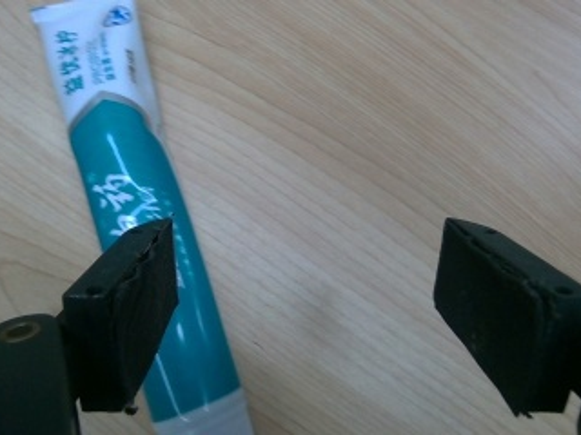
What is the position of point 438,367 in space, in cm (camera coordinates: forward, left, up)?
(15.7, -5.8, -5.9)

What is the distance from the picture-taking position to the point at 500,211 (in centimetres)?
18.2

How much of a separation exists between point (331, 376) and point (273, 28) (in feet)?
0.520

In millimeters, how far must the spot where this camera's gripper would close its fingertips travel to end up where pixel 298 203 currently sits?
55

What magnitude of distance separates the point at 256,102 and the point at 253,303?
3.49 inches

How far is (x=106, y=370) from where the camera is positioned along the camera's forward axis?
64 millimetres

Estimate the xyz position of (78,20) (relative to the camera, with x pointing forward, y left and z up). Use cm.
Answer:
(15.7, 8.7, 8.1)

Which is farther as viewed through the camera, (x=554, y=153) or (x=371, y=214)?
(x=554, y=153)

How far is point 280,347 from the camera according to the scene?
149mm

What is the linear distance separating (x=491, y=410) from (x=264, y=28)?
193 millimetres

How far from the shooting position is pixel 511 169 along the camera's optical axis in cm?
18.9

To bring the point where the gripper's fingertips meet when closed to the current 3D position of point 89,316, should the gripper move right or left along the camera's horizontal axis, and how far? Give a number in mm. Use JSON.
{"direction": "left", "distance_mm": 36}

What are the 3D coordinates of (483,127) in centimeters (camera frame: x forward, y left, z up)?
(19.4, -9.3, 4.3)

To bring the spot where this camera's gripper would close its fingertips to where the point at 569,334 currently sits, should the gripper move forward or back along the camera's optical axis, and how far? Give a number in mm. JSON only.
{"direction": "back", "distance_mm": 48}

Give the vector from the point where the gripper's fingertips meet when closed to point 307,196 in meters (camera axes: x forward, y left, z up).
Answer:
(0.055, -0.003, 0.015)

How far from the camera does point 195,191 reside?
16.0 cm

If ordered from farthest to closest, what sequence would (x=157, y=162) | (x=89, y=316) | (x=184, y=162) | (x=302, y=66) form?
(x=302, y=66) > (x=184, y=162) > (x=157, y=162) > (x=89, y=316)

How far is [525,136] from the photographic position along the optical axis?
0.644ft

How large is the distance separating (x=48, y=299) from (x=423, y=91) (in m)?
0.186

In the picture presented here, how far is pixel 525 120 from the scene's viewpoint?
0.653 feet

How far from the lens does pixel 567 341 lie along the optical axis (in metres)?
0.065

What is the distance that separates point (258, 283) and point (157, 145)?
6.5 centimetres

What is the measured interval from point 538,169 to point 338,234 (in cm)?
10.6

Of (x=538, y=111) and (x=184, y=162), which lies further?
(x=538, y=111)

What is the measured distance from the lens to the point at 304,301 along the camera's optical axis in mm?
155

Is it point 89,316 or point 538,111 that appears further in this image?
point 538,111

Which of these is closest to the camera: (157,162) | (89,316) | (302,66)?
(89,316)
